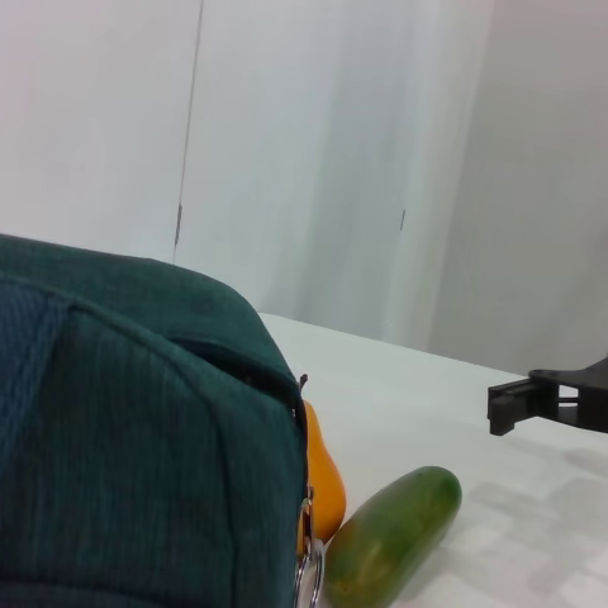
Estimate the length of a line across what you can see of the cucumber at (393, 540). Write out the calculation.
Actual size ≈ 4.5 cm
Endpoints: (356, 512), (421, 562)
Size in pixels = √((421 − 356)² + (562 − 512)²) = 82 px
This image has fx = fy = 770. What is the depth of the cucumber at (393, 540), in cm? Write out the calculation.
Distance from the camera = focal length × actual size ÷ size in pixels = 770 × 4.5 ÷ 82 = 42.3 cm
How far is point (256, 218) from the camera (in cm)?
98.1
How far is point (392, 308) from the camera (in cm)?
151.7
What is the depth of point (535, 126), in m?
1.601
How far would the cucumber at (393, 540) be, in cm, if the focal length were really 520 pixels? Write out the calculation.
Distance from the camera = focal length × actual size ÷ size in pixels = 520 × 4.5 ÷ 82 = 28.5 cm
